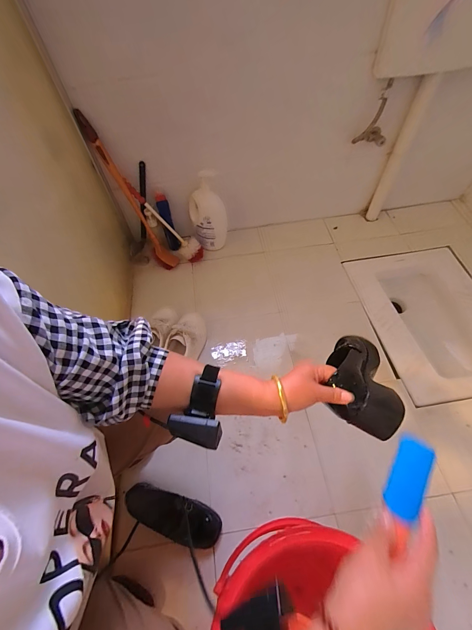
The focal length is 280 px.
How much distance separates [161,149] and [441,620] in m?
1.436

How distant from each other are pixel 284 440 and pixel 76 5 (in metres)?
1.110

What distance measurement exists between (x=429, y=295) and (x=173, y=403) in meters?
1.150

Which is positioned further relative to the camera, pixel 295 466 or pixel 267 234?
pixel 267 234

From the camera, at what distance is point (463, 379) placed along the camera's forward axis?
0.871m

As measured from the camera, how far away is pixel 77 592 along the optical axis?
0.781ft

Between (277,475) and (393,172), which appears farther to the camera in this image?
(393,172)

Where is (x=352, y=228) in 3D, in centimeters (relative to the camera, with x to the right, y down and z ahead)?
(51.7, -38.4, 124.2)

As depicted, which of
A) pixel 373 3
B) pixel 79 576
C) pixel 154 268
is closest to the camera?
pixel 79 576

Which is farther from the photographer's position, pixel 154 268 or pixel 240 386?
pixel 154 268

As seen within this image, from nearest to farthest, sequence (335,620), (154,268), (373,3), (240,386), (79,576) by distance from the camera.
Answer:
(335,620), (79,576), (240,386), (373,3), (154,268)

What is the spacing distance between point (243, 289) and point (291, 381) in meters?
0.735

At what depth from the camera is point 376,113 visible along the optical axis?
89.0cm

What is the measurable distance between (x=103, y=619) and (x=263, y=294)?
896 millimetres

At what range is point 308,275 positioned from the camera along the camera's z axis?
110.9 centimetres

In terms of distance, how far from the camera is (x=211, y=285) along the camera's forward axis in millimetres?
1116

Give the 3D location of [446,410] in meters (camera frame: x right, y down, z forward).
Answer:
(0.618, 0.280, 0.822)

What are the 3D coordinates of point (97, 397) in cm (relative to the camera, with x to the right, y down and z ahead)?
(-16.4, 9.7, 33.2)

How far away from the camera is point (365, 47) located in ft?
2.467

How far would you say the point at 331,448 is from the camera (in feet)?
2.518

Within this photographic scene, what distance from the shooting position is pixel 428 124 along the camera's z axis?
3.134 ft

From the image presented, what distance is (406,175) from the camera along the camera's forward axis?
3.683ft

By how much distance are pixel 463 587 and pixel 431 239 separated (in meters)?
1.115
